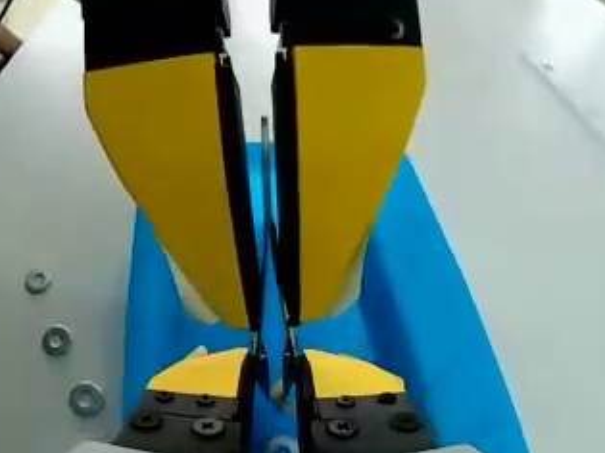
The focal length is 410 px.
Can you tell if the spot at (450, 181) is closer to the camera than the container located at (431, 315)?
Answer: nope
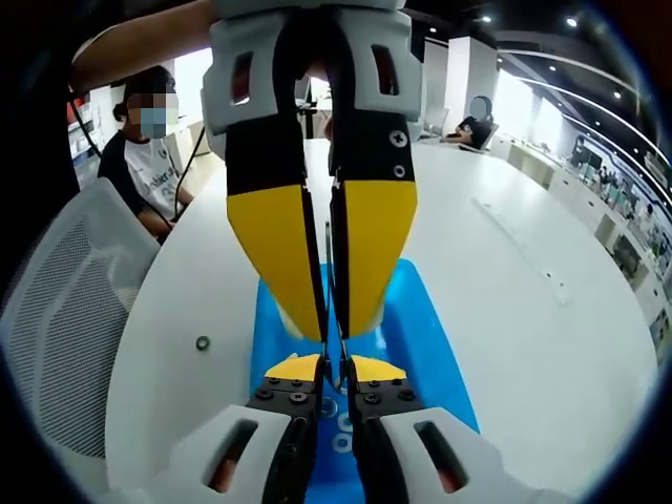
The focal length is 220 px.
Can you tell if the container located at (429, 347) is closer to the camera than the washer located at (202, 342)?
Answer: yep
